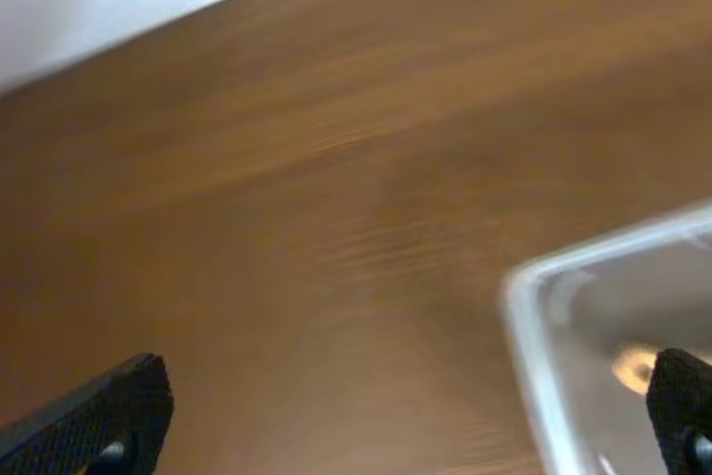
fingertip advance needed to reach the container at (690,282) (cm): 19.9
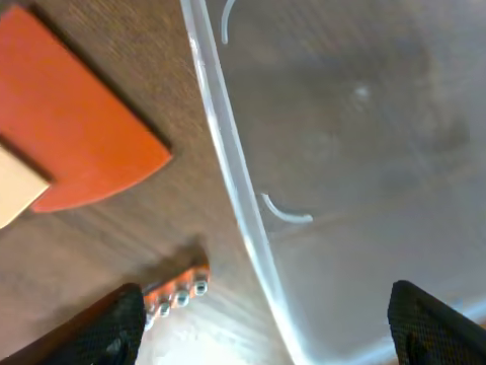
fingertip advance needed to reach the container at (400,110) (cm): 14.9
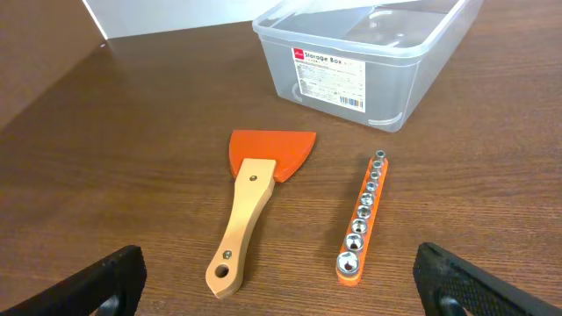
fingertip advance needed to reach the orange scraper (cm): 19.7
